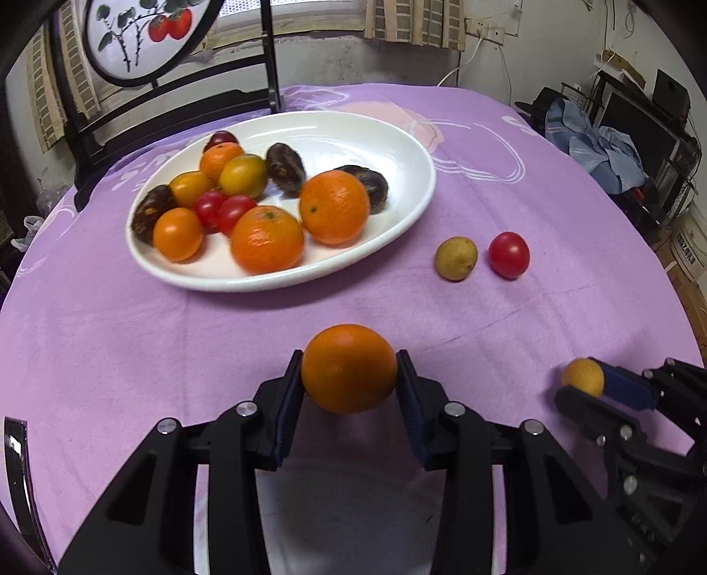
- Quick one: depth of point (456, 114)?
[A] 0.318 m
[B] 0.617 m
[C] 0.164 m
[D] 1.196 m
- A
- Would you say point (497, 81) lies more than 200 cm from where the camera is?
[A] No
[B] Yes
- A
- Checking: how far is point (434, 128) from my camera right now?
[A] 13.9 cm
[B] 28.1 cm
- B
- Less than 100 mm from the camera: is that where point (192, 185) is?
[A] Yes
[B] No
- B
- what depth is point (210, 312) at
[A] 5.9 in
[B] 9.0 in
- A
